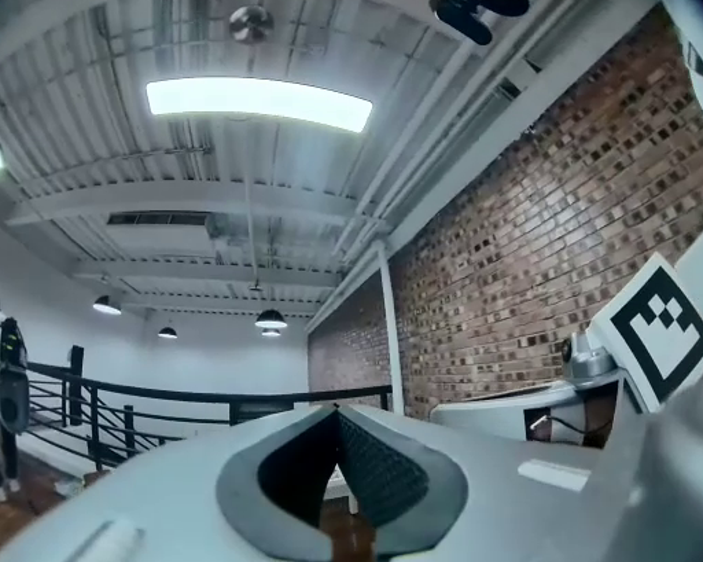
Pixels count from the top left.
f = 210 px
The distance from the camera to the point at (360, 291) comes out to 319 cm.
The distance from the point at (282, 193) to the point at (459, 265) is 180 cm.
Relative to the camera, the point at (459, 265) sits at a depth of 148 cm.
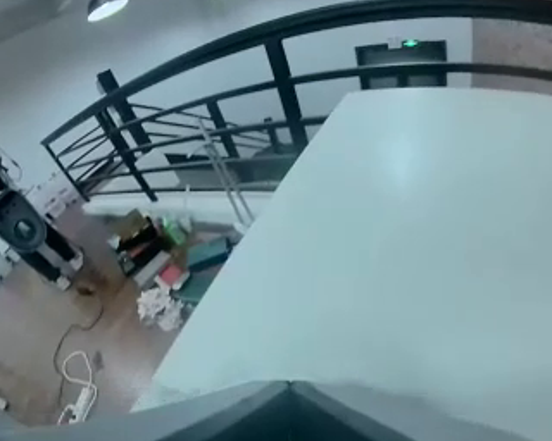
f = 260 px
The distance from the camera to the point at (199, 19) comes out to 512 cm.
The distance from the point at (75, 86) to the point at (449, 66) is 481 cm.
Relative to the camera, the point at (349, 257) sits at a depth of 22 cm.
